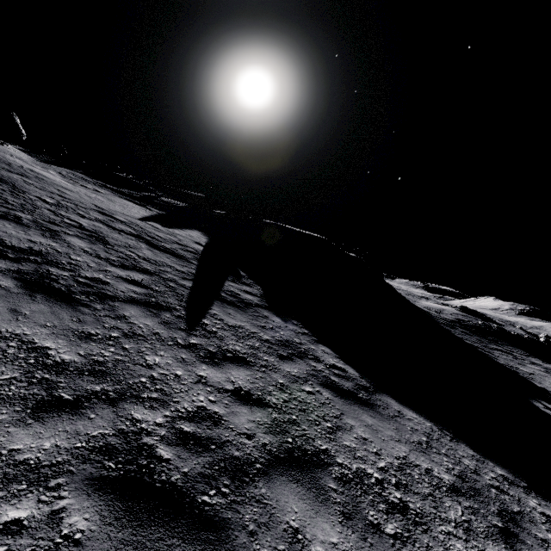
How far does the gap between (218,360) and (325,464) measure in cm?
233

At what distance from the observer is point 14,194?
972 cm

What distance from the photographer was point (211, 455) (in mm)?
3021

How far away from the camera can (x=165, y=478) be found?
2.60m

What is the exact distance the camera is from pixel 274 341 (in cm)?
675

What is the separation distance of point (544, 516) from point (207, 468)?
5.64 meters

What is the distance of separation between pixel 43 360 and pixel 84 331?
84 cm

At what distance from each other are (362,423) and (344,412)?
0.34m

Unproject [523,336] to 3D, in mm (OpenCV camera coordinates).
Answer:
(33298, 8165, 37062)

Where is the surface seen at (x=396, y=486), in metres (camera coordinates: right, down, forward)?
(1.64, 2.86, 3.73)

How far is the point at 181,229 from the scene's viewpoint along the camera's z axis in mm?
17391

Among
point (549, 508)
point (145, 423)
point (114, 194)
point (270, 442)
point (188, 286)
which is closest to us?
point (145, 423)

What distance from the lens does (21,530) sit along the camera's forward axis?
1.88 m

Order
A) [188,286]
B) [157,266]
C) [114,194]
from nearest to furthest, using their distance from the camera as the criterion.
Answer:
[188,286], [157,266], [114,194]

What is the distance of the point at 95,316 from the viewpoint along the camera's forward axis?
15.2ft

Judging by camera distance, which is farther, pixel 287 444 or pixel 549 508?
pixel 549 508

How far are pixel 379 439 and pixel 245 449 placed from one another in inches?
101

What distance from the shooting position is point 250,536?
2.42 meters

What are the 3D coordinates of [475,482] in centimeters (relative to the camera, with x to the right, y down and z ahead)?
(332, 344, 457)

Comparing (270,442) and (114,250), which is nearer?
(270,442)

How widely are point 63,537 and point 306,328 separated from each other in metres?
7.30

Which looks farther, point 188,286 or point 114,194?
point 114,194

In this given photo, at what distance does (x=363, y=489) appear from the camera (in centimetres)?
345
